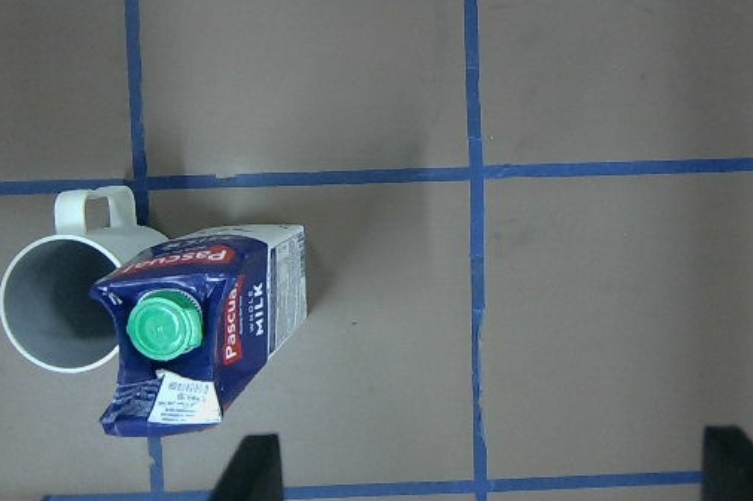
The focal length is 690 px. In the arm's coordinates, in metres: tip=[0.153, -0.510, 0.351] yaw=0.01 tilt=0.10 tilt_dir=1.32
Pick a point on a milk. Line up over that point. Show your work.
Milk: at (197, 323)
Where the gripper would land: (442, 268)
Error right in the picture ≈ -0.117 m
Error up in the picture ≈ 0.001 m
Picture right, in the arm's axes = (cos(yaw), sin(yaw)) = (cos(0.01), sin(0.01)) = (1.000, 0.010)
Picture up, in the arm's axes = (-sin(yaw), cos(yaw)) = (-0.010, 1.000)
Move = error right × picture right + error up × picture up = -0.117 × (1.000, 0.010) + 0.001 × (-0.010, 1.000) = (-0.117, 0.000) m
New position = tip + move = (0.153, -0.510) + (-0.117, 0.000) = (0.036, -0.510) m
Distance to move = √((-0.117)² + 0.000²) = 0.117 m
Lined up before moving (within 0.02 m)? 0.117 ≥ 0.02, so no
